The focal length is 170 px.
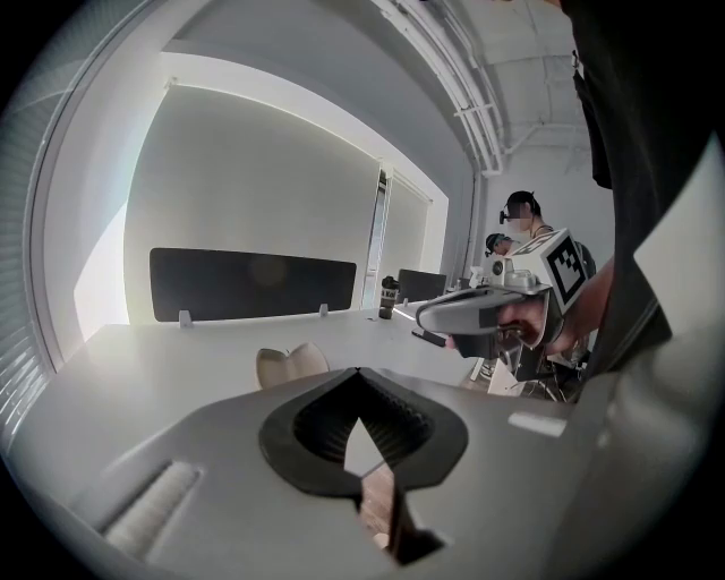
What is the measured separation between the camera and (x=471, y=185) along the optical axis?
8.273 feet

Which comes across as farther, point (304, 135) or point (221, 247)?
point (304, 135)

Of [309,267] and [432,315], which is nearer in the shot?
[432,315]

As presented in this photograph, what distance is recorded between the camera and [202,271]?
414 mm

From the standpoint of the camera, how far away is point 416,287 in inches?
49.29

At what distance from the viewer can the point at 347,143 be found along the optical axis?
890 mm

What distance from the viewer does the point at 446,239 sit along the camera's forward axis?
1751 mm

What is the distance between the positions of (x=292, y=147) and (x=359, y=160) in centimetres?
46.9

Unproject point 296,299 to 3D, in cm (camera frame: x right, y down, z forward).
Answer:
(-25.8, 5.4, 65.5)

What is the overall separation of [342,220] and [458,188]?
2010 millimetres

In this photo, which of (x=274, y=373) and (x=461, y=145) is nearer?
(x=274, y=373)

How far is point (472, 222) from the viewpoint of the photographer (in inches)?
101.87

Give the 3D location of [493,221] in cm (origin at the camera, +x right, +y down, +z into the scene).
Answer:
(257.1, -126.2, 272.4)

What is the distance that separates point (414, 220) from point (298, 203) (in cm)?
118.9

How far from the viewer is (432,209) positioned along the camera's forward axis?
1.76 meters

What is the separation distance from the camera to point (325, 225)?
36.01 inches

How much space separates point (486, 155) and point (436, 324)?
368.4cm

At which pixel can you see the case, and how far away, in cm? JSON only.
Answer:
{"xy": [291, 365], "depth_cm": 36.2}
